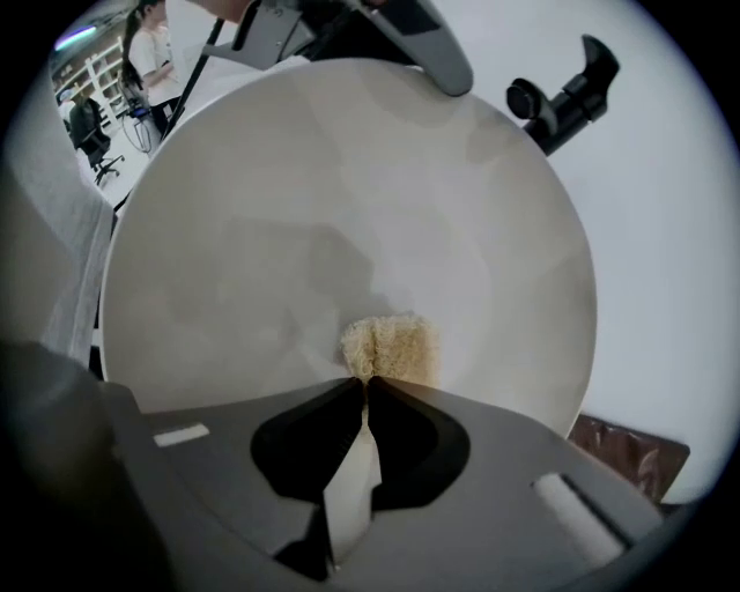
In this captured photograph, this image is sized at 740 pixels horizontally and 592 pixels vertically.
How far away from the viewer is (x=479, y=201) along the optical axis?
0.412 feet

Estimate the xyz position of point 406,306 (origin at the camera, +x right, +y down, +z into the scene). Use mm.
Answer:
(31, 10, 140)

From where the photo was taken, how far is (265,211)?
0.110 m

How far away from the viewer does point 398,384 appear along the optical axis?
0.093 meters

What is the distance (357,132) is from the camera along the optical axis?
10.5 centimetres

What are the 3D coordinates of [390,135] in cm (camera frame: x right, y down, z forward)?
(1.7, -12.3, 10.8)

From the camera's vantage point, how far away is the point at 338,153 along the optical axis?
0.109 m

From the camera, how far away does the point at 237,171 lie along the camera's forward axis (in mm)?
94

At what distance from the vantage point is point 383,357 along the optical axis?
0.375 feet

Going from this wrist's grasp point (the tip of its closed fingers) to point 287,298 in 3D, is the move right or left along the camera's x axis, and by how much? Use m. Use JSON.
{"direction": "left", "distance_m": 0.055}

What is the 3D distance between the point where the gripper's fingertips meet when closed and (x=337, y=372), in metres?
0.043

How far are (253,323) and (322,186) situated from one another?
0.383ft

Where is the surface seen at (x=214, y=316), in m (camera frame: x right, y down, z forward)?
(-0.121, 0.017, 0.110)

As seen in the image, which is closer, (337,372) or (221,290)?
(221,290)

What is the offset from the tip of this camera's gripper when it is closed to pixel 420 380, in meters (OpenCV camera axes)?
(0.045, 0.010, 0.010)

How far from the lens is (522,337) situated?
0.144 m

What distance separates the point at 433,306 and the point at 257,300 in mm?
140

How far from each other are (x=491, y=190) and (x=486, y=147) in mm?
38

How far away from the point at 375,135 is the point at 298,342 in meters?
0.174

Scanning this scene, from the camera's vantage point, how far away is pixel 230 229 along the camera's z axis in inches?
4.09

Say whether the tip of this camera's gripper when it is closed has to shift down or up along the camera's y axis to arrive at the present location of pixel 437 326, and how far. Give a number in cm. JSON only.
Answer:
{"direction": "up", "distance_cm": 2.6}

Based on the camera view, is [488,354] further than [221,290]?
Yes

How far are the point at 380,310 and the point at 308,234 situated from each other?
0.266 ft

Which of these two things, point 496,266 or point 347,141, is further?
point 496,266

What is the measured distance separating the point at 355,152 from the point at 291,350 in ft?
0.539
